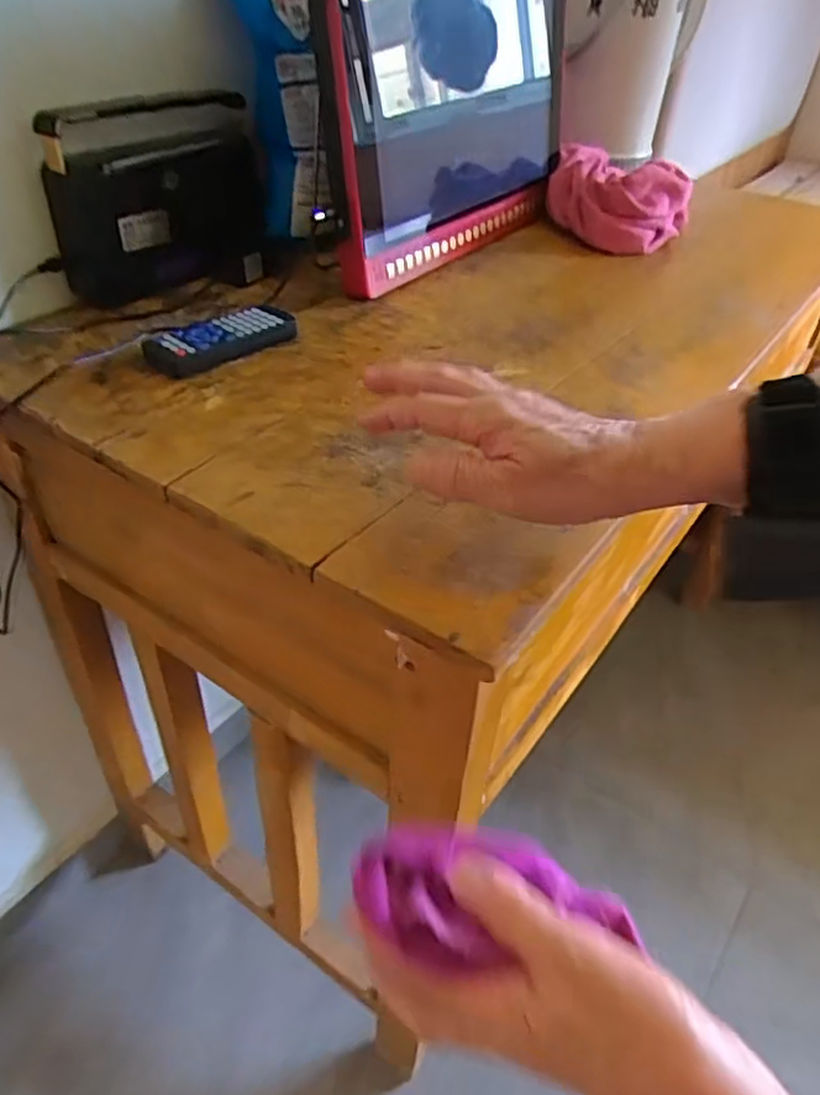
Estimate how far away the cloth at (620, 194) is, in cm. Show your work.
Edge pixels: (546, 199), (691, 199)
True size across the line of sight ≈ 16.3 cm
Size in the image = 691 - 546 = 145 px
Focal length ≈ 730 px
Depth = focal length * true size / size in the image = 730 * 16.3 / 145 = 82.1 cm
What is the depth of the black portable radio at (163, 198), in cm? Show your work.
Edge pixels: (48, 214), (260, 178)
True size across the line of sight ≈ 18.0 cm
Size in the image = sqrt((260 - 48)^2 + (214 - 178)^2) = 215 px
Depth = focal length * true size / size in the image = 730 * 18.0 / 215 = 61.1 cm
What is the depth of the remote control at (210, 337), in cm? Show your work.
Edge pixels: (145, 361), (295, 317)
True size across the line of sight ≈ 11.9 cm
Size in the image = sqrt((295 - 145)^2 + (361 - 317)^2) = 156 px
Depth = focal length * true size / size in the image = 730 * 11.9 / 156 = 55.7 cm
